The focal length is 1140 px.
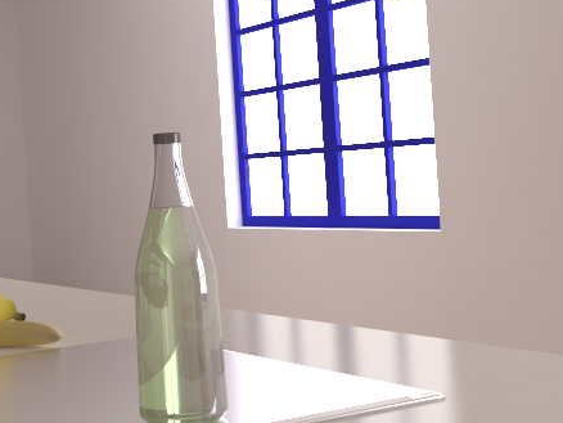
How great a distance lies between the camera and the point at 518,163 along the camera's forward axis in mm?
4341

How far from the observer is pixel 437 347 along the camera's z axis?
1242mm

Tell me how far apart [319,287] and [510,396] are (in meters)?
4.52

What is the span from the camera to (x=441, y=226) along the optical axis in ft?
15.5

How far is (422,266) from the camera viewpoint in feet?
15.9

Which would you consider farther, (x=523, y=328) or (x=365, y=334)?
(x=523, y=328)

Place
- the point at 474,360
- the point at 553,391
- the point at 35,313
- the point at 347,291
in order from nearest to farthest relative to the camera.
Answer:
the point at 553,391, the point at 474,360, the point at 35,313, the point at 347,291

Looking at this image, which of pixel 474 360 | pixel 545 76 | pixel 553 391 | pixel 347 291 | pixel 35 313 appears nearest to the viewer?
pixel 553 391

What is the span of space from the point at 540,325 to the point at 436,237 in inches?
24.9

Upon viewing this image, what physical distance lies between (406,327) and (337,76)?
1.25 m

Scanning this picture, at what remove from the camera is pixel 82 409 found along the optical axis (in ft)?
3.22

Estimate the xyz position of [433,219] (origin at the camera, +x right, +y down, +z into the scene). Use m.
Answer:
(0.65, 0.03, 4.91)

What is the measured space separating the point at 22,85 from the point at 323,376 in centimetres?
788

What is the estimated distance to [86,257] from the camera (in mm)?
7793

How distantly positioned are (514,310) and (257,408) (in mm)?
3592

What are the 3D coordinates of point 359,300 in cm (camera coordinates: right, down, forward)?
(35, 40, 524)

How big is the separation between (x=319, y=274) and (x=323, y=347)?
420 cm

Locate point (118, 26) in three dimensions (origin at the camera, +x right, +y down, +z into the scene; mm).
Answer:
(-1030, -1172, 7128)

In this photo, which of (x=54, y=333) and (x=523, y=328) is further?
(x=523, y=328)

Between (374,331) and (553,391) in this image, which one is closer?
(553,391)

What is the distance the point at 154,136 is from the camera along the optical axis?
91 cm

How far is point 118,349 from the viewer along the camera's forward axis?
132 centimetres

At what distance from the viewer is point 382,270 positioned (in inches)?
200
